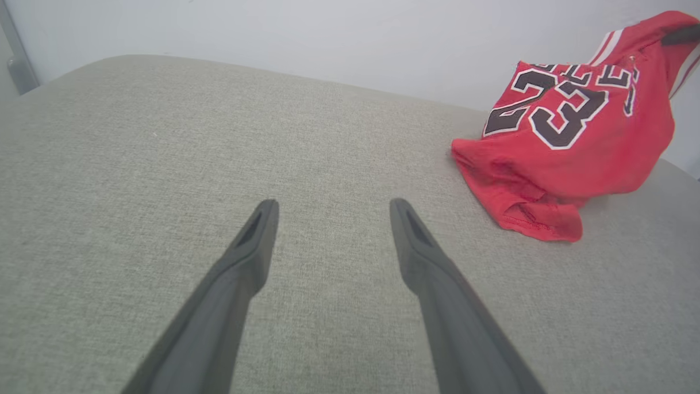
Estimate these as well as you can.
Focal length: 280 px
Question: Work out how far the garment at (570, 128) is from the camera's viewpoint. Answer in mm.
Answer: 236 mm

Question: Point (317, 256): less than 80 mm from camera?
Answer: no

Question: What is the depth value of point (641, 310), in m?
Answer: 0.217 m

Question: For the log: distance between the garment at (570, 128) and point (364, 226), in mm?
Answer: 195 mm

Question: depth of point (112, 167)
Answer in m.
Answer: 0.208 m

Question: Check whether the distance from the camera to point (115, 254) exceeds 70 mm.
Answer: yes

